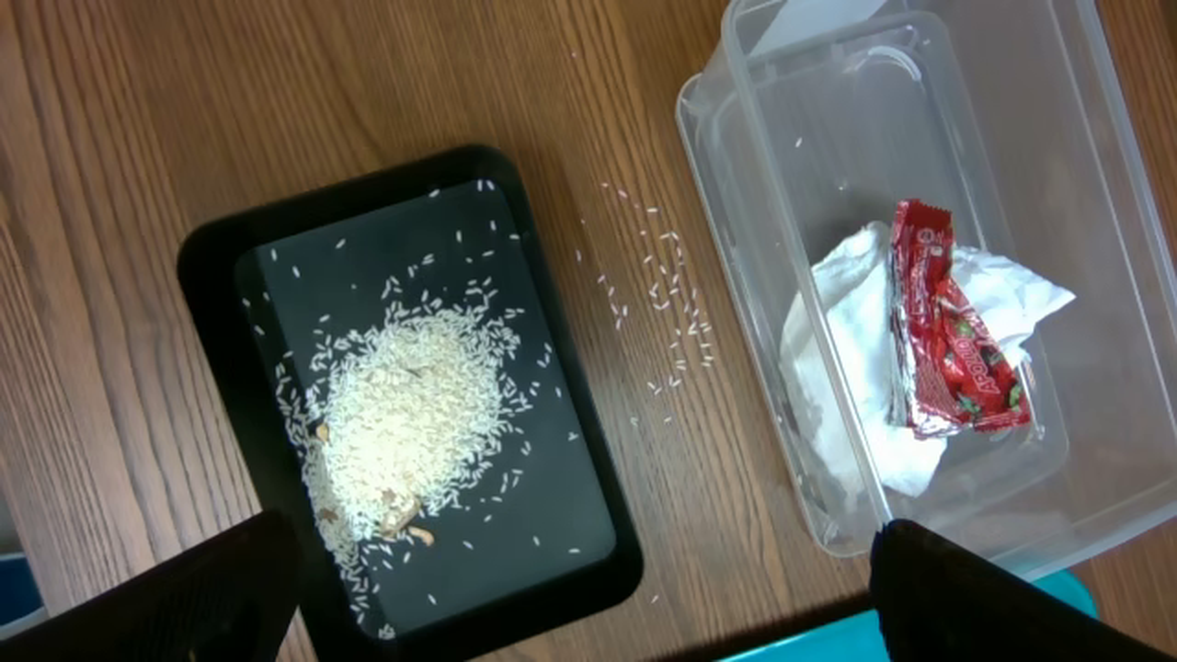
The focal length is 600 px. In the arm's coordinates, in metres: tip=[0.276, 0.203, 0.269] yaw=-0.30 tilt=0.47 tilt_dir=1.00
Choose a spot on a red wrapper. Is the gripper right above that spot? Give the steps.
Red wrapper: at (948, 322)
Spot straight below the gripper: (528, 385)
Offset right in the picture ~ 0.231 m
Offset up in the picture ~ 0.041 m
Picture right, in the arm's axes = (cos(yaw), sin(yaw)) = (cos(-0.30), sin(-0.30)) = (0.955, -0.296)
Picture up, in the arm's axes = (-sin(yaw), cos(yaw)) = (0.296, 0.955)
Move = offset right * picture right + offset up * picture up = 0.231 * (0.955, -0.296) + 0.041 * (0.296, 0.955) = (0.233, -0.029) m
New position = tip + move = (0.276, 0.203) + (0.233, -0.029) = (0.509, 0.174) m
Length of the move = sqrt(0.233**2 + (-0.029)**2) = 0.235 m
Lined up (within 0.02 m)? 0.235 >= 0.02, so no
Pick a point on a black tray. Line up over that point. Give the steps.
Black tray: at (208, 276)
Spot straight below the gripper: (528, 385)
Offset right in the picture ~ -0.178 m
Offset up in the picture ~ 0.061 m
Picture right, in the arm's axes = (cos(yaw), sin(yaw)) = (cos(-0.30), sin(-0.30)) = (0.955, -0.296)
Picture up, in the arm's axes = (-sin(yaw), cos(yaw)) = (0.296, 0.955)
Move = offset right * picture right + offset up * picture up = -0.178 * (0.955, -0.296) + 0.061 * (0.296, 0.955) = (-0.152, 0.111) m
New position = tip + move = (0.276, 0.203) + (-0.152, 0.111) = (0.124, 0.314) m
Length of the move = sqrt((-0.152)**2 + 0.111**2) = 0.188 m
Already lined up (within 0.02 m)? 0.188 >= 0.02, so no
